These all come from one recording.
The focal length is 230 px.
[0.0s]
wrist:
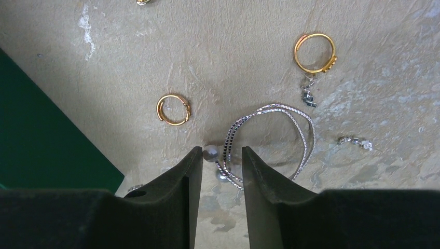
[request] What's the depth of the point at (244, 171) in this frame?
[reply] 13.1 centimeters.
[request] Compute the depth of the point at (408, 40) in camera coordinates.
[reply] 12.3 centimeters.
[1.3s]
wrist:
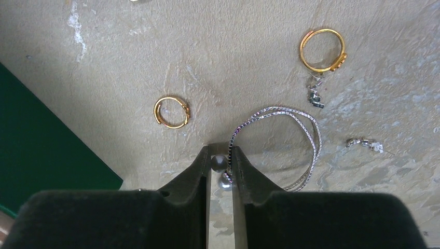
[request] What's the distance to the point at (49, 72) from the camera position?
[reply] 12.8 centimeters.
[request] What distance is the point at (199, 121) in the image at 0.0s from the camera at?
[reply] 15.0 centimeters.
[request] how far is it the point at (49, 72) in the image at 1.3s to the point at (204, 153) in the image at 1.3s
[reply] 10.1 centimeters.
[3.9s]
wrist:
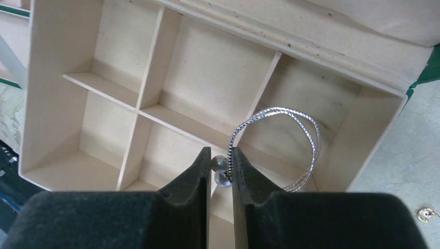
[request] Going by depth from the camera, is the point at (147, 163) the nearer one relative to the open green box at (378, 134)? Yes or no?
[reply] No.
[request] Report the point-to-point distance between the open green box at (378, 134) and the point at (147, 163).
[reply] 19.0 centimeters.
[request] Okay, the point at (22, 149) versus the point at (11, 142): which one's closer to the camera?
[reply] The point at (22, 149).
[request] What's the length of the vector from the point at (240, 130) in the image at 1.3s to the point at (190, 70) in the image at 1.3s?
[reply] 4.8 centimeters.
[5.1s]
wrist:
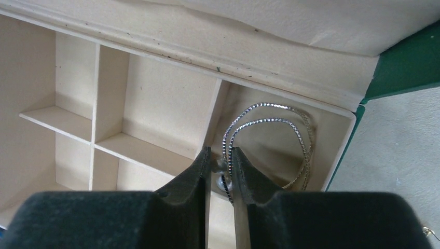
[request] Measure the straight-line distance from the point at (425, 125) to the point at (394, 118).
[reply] 1.8 centimeters.
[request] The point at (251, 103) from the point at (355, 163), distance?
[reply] 8.6 centimeters.
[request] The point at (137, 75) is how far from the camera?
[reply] 17.6 centimeters.
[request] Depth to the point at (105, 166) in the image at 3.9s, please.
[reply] 22.6 centimeters.
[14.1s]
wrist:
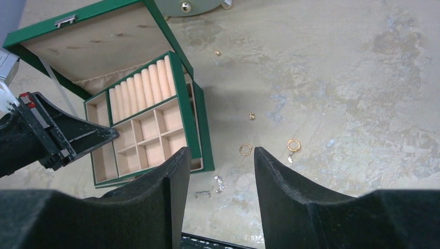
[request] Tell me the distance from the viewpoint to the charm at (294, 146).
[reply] 42.1 centimeters.
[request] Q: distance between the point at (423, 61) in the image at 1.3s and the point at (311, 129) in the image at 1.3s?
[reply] 6.7 centimeters.
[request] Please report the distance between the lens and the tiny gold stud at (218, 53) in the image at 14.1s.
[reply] 48.8 centimeters.
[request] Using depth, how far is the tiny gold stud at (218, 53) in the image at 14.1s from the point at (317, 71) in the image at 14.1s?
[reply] 20.6 centimeters.
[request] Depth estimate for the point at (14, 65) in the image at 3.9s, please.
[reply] 14.5 centimeters.
